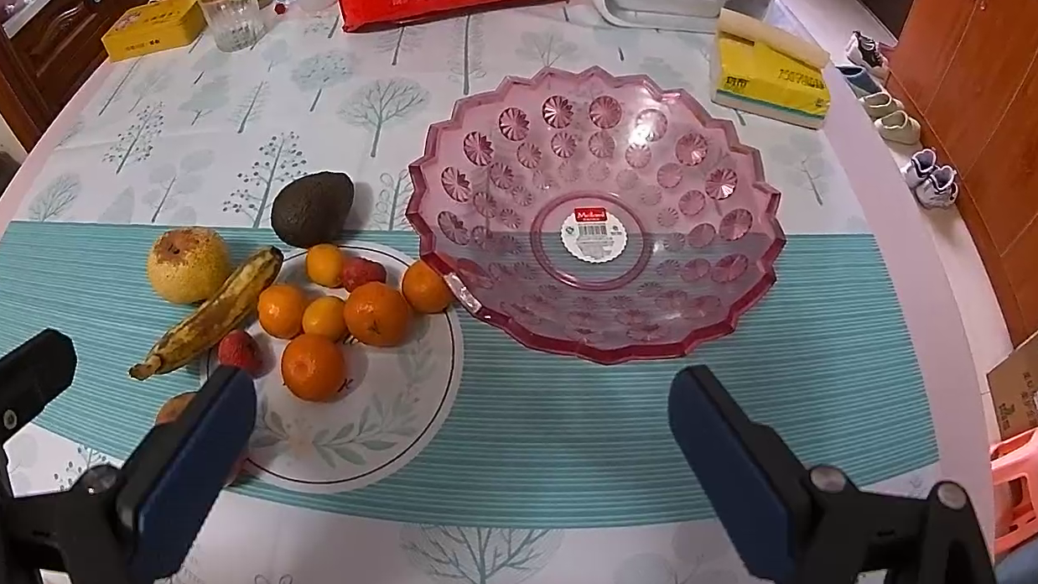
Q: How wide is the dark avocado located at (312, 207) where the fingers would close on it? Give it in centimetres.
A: Approximately 6.5 cm.
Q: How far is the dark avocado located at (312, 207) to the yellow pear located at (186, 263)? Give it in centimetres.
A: They're about 10.9 cm apart.
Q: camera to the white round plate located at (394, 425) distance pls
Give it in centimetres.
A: Approximately 32.4 cm.
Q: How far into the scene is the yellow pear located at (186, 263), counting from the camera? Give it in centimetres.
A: Somewhere near 35.0 cm.
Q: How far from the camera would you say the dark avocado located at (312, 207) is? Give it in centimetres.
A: About 38.6 cm from the camera.
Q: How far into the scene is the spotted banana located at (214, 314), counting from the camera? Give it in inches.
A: Estimated at 13.8 in.
